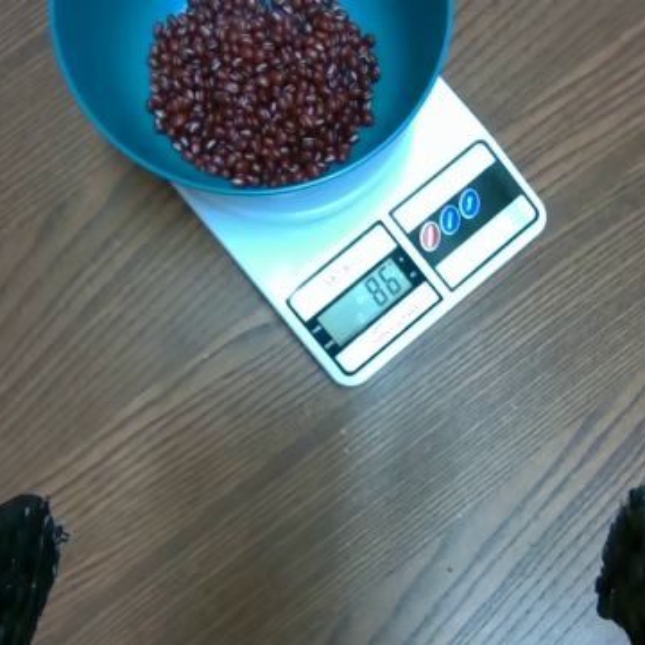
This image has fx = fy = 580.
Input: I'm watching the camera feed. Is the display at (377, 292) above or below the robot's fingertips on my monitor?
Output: above
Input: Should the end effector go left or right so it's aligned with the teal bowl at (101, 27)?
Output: left
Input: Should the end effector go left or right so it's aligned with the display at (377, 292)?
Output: right
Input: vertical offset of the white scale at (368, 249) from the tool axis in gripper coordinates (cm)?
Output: down: 3.0 centimetres
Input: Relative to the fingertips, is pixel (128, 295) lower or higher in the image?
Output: higher
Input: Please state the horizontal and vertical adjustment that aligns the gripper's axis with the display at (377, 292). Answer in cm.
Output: right: 2.0 centimetres, down: 5.1 centimetres
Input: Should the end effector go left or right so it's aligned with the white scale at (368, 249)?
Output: right
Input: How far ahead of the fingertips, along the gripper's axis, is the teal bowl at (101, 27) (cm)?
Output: 22.2 centimetres
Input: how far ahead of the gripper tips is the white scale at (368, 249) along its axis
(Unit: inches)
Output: 9.0 inches
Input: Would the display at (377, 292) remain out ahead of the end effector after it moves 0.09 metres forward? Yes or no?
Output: yes
